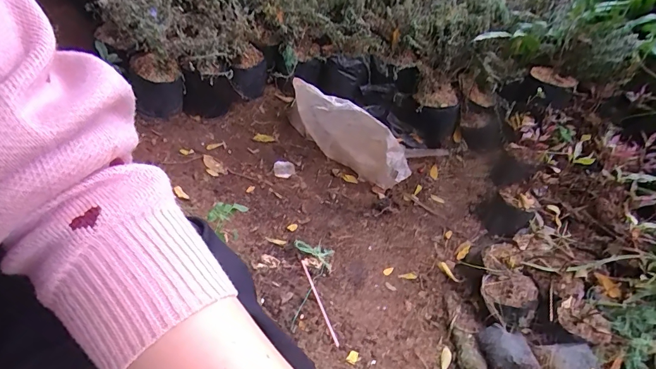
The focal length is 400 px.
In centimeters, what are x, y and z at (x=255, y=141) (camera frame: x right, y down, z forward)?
(-24.1, -14.1, 133.0)

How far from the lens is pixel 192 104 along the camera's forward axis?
50.51 inches

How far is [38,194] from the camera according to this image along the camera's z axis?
187 mm

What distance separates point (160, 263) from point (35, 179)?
0.223 feet

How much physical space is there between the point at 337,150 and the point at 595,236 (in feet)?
2.496

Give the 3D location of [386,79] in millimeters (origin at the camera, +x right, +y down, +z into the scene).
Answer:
(216, -386, 1486)

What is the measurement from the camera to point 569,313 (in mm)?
860

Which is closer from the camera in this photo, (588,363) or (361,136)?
(588,363)

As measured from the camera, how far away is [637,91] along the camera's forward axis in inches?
45.37

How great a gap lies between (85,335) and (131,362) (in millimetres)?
36

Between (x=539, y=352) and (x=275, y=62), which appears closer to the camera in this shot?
(x=539, y=352)

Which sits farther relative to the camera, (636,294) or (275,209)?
(275,209)

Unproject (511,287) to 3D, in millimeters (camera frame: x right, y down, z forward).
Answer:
(417, 233, 915)

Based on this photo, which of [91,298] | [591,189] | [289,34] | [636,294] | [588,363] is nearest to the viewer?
[91,298]

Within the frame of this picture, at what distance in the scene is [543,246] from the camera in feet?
3.136

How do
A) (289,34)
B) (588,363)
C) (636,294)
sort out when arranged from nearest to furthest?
(588,363), (636,294), (289,34)

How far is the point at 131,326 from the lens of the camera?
0.615 feet

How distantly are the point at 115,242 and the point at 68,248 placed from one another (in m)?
0.022

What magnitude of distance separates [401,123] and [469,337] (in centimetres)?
75.1

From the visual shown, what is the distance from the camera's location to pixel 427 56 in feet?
4.490

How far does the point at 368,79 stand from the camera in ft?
4.666

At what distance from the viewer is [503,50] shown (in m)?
1.297

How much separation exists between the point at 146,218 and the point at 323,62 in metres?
1.317
